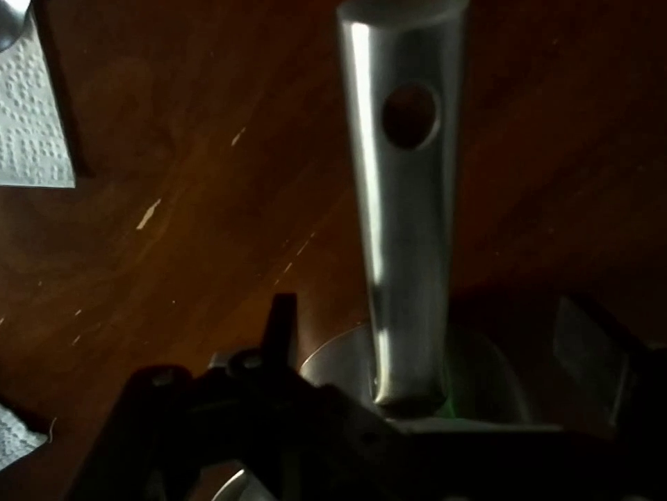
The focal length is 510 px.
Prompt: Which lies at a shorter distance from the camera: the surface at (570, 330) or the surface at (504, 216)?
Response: the surface at (570, 330)

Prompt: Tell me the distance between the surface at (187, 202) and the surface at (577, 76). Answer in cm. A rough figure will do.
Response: about 17 cm

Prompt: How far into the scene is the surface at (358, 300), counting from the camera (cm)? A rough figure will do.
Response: about 26 cm

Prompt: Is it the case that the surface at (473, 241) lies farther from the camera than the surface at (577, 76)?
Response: yes

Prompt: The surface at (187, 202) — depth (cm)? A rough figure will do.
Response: about 23 cm

